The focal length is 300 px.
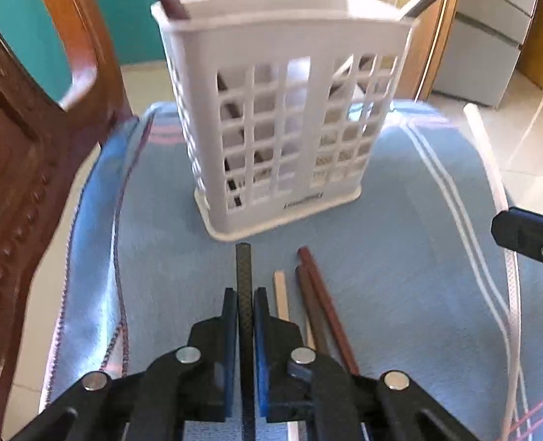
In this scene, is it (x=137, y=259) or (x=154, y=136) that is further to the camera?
(x=154, y=136)

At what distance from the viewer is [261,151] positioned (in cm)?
16.9

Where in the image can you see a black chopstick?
(244, 262)

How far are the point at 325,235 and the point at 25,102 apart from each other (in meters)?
0.220

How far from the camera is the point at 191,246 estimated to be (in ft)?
0.683

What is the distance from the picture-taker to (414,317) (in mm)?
186

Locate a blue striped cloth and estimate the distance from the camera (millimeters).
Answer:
[427, 226], 233 millimeters

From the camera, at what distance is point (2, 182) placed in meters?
0.106

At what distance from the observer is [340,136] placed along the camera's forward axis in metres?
0.185

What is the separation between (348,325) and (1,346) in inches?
7.78

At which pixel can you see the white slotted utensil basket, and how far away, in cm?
(285, 142), 17.0 cm

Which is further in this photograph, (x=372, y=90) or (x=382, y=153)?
(x=382, y=153)

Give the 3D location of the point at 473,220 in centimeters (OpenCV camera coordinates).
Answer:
(18.9, 0.0, 23.7)

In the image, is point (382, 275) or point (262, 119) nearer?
point (262, 119)

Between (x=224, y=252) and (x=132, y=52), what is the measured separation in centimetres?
143.4

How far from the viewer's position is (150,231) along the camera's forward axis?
20.7 centimetres

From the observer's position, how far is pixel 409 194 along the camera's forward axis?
252 mm

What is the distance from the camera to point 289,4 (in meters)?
0.162

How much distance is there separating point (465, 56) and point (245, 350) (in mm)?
1772

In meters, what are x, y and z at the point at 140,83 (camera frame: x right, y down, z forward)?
(-0.587, -0.634, 1.183)
